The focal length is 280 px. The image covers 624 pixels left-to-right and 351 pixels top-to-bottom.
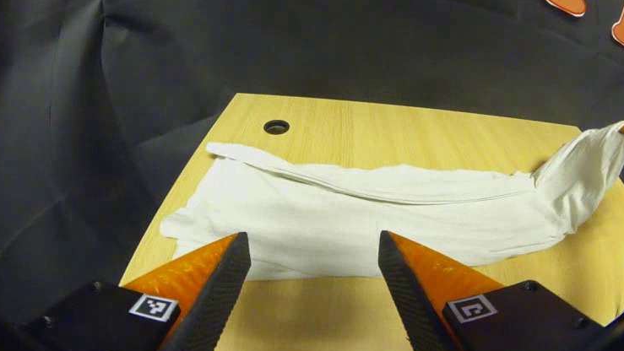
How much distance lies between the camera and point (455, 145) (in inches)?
21.82

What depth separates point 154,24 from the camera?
1.442ft

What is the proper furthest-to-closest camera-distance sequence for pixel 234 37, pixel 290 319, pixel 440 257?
pixel 234 37 > pixel 290 319 > pixel 440 257

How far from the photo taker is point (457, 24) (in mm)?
419

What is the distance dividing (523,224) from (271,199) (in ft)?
1.463

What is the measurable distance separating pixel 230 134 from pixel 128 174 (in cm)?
33.3

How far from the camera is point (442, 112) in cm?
66.0

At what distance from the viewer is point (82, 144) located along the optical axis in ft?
1.499

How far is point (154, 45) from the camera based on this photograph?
1.571 ft

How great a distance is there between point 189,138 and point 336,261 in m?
0.563

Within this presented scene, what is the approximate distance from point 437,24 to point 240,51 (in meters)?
0.461

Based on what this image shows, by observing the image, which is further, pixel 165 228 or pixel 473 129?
pixel 473 129

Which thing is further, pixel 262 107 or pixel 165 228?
pixel 262 107

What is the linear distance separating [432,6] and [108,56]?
72.7 centimetres

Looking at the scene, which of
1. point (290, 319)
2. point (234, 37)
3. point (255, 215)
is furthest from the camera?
point (234, 37)

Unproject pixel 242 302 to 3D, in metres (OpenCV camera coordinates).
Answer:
(-0.084, 0.183, 0.296)

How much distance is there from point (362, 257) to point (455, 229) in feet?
0.537

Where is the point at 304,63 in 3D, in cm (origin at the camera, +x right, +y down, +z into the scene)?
(-1.8, -29.6, 58.3)

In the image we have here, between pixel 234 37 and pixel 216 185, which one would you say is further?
pixel 234 37

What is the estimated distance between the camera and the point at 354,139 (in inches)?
22.02

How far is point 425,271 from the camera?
0.354ft

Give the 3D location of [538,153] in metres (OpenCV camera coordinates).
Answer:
(0.607, -0.032, 0.539)

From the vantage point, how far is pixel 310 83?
0.639 meters
